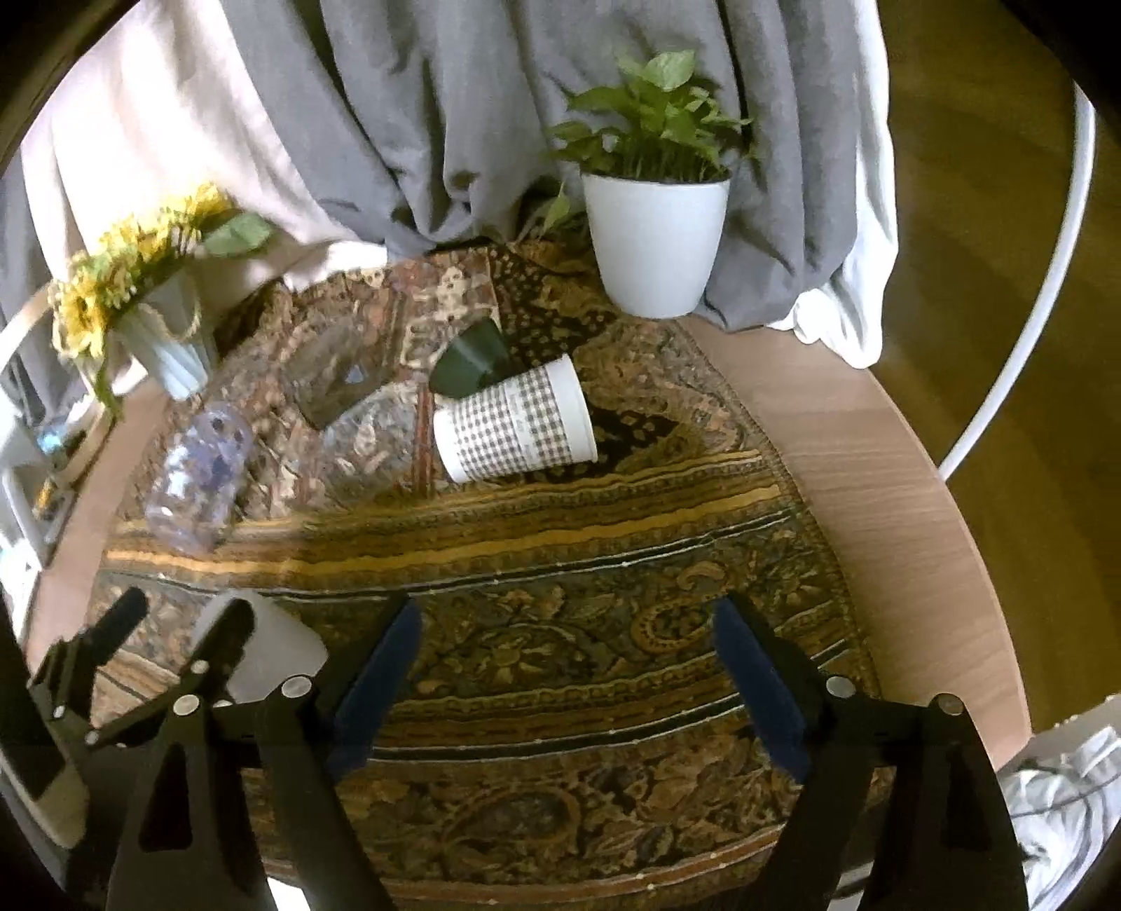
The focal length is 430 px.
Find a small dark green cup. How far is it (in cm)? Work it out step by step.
Position in the image: (470, 361)
Edges: (434, 392), (506, 341)
Span in the image = √((506 - 434)² + (392 - 341)²) = 88 px
Actual span ≈ 6.9 cm
Distance from the camera = focal length × actual span / span in the image = 430 × 6.9 / 88 = 33.7 cm
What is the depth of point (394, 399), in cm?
36.2
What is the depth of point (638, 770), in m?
0.18
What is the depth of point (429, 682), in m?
0.21
